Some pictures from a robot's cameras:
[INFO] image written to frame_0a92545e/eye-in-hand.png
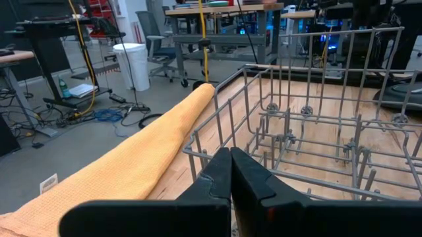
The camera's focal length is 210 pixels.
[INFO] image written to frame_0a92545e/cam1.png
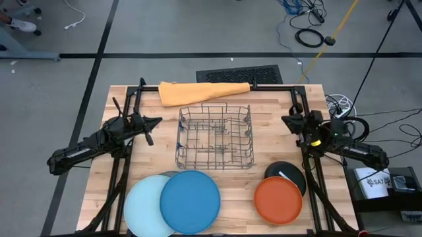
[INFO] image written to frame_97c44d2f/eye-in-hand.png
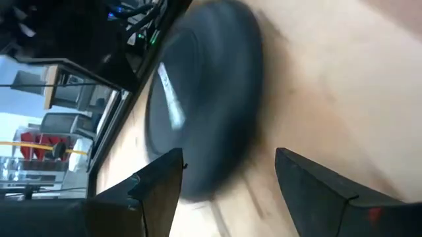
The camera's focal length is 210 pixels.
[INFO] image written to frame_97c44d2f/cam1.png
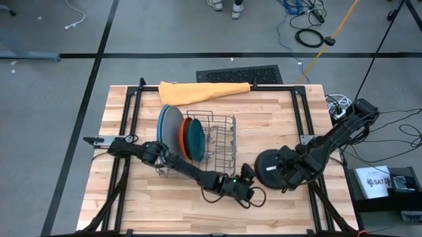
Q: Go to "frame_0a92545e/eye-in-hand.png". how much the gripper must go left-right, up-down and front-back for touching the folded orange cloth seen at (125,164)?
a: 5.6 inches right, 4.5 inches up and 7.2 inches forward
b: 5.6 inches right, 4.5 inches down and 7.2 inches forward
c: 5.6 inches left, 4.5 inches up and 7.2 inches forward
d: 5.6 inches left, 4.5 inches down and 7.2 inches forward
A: d
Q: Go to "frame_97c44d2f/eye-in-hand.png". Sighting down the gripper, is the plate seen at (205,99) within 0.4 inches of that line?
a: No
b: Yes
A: a
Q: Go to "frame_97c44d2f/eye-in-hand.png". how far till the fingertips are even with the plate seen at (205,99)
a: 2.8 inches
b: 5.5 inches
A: a
